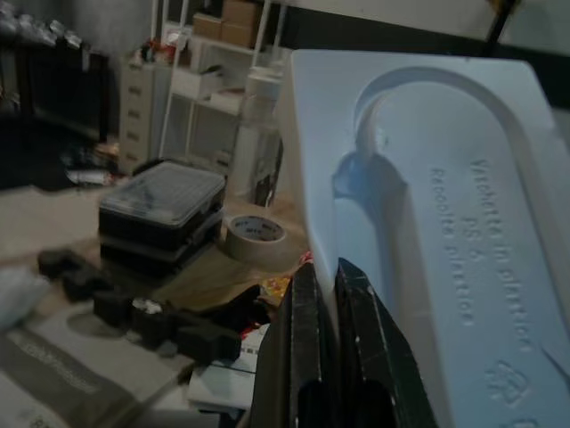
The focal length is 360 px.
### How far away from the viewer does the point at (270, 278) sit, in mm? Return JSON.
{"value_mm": 427}

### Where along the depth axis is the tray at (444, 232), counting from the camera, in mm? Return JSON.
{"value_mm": 117}

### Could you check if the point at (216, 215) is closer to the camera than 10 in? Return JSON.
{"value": false}

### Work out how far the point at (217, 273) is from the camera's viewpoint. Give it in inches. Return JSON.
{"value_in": 16.5}

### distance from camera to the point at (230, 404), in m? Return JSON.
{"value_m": 0.246}

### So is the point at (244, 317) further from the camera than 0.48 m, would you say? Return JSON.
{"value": false}

